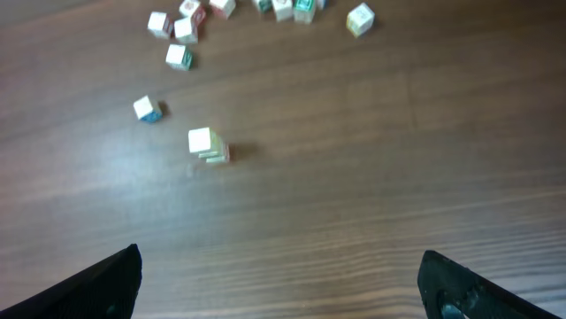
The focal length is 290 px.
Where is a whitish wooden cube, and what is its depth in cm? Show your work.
Pixel: (146, 107)
Opposite edges: (141, 98), (153, 121)
Apparent size = sqrt((153 - 141)^2 + (121 - 98)^2) = 26 px
Physical size: about 4.2 cm
Distance = focal length * physical size / apparent size = 290 * 4.2 / 26 = 46.8 cm
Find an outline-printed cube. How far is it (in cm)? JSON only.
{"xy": [299, 12], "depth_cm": 48.4}
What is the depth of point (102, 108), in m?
0.534
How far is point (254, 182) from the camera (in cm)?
46.8
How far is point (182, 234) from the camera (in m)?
0.472
